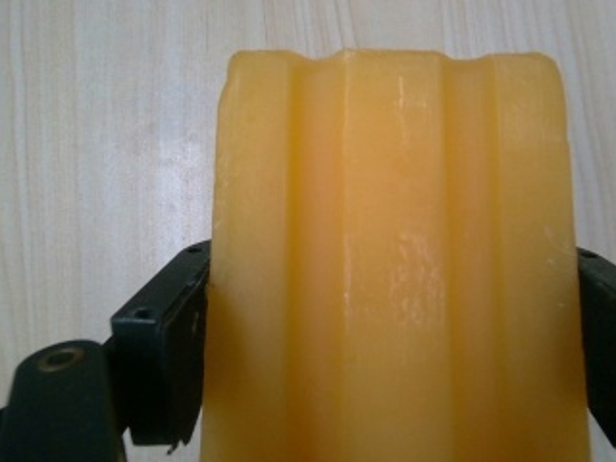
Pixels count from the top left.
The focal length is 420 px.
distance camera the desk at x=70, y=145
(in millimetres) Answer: 182
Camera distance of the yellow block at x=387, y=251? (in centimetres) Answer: 7.3
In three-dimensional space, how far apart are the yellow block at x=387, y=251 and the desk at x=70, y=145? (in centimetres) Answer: 16.2
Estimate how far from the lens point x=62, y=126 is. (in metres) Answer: 0.183
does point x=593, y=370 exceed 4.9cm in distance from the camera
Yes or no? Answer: yes
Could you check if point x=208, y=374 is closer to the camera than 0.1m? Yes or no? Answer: yes
